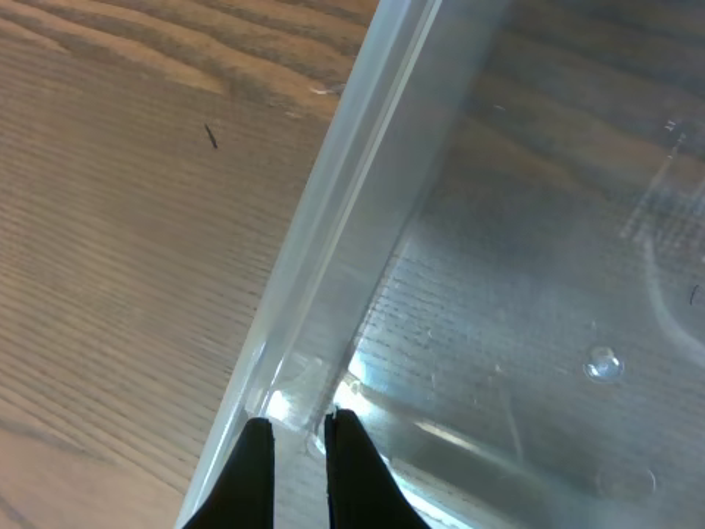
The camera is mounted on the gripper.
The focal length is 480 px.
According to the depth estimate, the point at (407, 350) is 0.184 metres from the camera.
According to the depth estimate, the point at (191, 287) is 0.199 metres from the camera.
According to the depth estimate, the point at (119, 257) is 0.204 metres from the camera.
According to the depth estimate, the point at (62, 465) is 0.233 metres from the camera.
